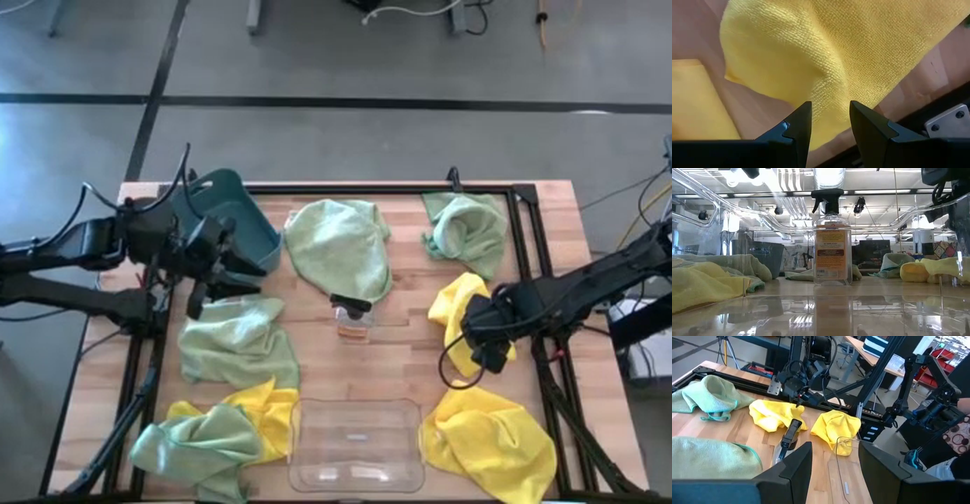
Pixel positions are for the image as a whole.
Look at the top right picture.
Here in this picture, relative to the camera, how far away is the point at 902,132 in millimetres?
62

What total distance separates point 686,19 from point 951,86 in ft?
0.977

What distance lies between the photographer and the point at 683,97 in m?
0.142

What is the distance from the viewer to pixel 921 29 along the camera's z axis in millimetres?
108

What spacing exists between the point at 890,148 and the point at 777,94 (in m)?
0.121

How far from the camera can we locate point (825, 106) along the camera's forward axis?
118mm

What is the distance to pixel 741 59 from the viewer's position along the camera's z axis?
0.407 feet

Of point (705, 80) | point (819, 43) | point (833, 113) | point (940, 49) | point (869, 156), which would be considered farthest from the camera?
point (940, 49)

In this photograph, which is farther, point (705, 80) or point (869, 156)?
point (705, 80)

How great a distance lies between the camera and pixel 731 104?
17.2 cm

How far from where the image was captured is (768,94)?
157 millimetres

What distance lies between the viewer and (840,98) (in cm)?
11.7

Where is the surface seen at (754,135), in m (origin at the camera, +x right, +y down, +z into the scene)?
(-0.083, 0.065, 0.189)

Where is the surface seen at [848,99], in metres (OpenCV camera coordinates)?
(0.023, 0.012, 0.122)

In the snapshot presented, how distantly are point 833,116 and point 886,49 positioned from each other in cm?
6.7

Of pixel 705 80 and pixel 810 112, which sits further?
pixel 705 80

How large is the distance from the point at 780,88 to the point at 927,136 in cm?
17.8
